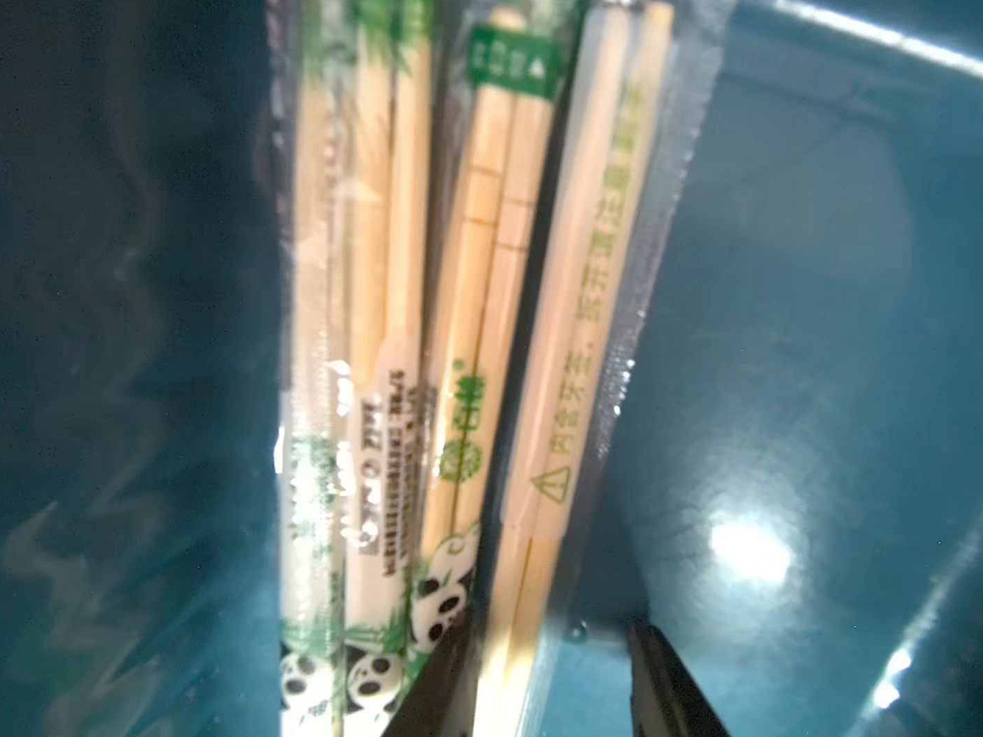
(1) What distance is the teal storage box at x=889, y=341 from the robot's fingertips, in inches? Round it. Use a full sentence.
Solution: The distance separating the teal storage box at x=889, y=341 from the fingertips is 3 inches.
